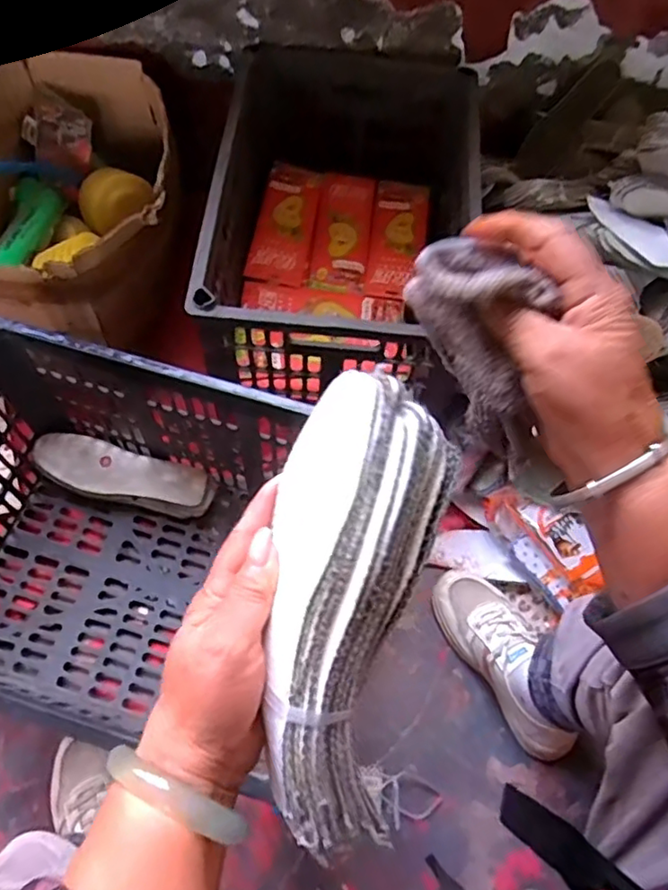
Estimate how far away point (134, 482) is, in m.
0.788
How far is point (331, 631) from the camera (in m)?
0.259
